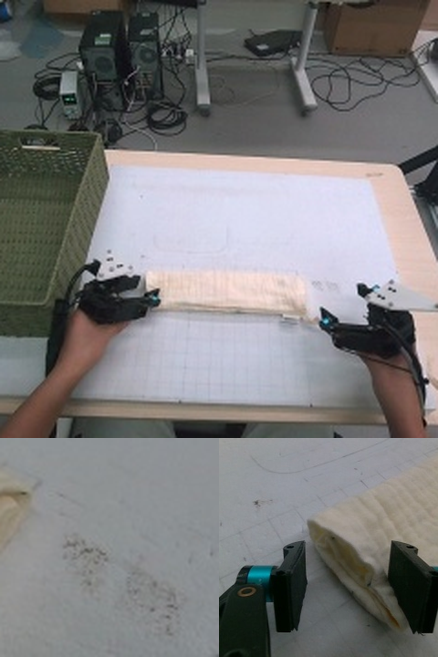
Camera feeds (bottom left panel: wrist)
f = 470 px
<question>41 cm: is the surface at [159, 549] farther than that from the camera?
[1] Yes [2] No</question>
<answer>[2] No</answer>
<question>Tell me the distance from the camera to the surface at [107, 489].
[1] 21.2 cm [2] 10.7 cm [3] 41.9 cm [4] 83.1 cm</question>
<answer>[1] 21.2 cm</answer>
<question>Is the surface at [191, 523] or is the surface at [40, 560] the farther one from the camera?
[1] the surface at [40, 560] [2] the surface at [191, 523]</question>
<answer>[2] the surface at [191, 523]</answer>
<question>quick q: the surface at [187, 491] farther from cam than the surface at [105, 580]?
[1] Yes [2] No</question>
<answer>[1] Yes</answer>
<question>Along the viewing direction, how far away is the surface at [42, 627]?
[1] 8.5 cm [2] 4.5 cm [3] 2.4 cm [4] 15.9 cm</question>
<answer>[4] 15.9 cm</answer>
